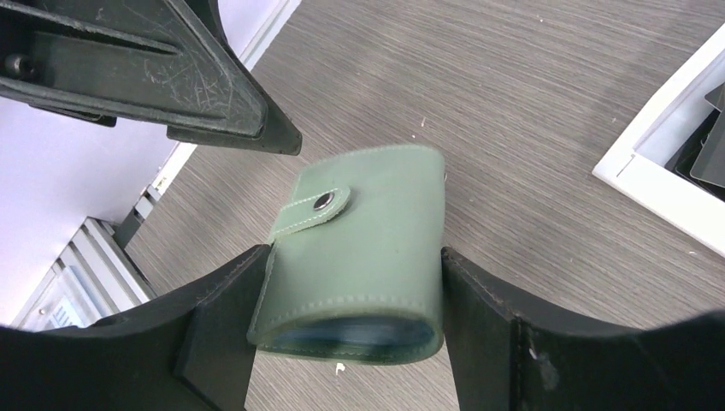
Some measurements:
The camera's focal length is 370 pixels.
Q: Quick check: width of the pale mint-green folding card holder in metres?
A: 0.060
